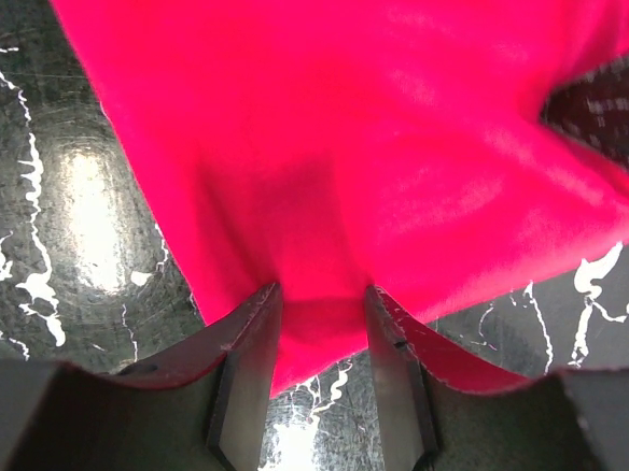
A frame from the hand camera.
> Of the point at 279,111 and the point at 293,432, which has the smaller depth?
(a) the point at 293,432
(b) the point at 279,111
b
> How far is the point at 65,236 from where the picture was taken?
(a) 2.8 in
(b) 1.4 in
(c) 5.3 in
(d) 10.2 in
c
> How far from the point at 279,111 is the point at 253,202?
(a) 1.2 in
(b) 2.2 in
a
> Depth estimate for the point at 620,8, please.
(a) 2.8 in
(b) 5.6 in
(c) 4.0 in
b
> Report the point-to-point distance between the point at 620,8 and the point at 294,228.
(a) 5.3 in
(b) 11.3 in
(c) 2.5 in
a
